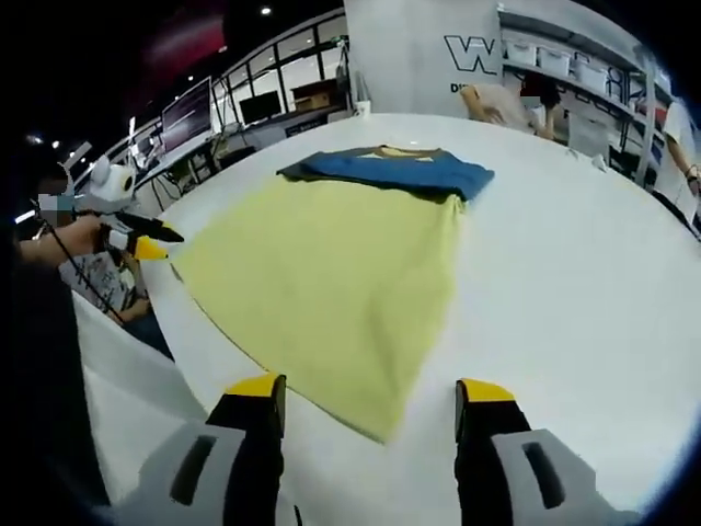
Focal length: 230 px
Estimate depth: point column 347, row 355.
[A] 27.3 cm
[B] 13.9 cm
B
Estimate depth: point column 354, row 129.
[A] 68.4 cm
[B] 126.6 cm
A
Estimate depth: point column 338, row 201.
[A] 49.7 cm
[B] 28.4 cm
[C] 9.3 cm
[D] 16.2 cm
B
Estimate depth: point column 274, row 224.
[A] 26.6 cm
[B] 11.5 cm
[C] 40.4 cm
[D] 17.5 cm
A
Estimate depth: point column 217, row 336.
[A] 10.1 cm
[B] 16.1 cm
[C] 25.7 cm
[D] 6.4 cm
B
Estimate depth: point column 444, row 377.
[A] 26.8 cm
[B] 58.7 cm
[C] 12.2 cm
C
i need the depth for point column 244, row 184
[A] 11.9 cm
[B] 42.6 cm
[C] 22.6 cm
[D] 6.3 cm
B
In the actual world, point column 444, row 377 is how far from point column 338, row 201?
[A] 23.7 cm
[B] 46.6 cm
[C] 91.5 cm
A
